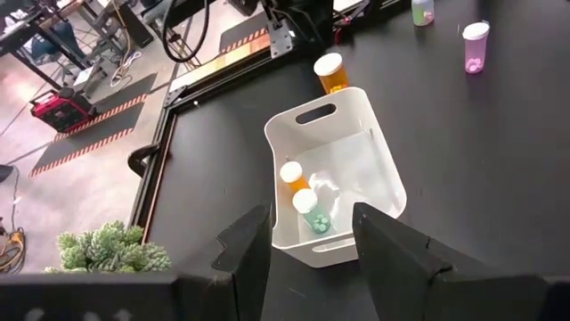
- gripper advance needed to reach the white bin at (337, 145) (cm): 30.9
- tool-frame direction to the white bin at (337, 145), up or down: down
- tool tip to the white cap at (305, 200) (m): 0.206
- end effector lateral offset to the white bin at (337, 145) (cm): right 6.1
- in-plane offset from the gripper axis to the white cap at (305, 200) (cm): right 0.9, down 9.0
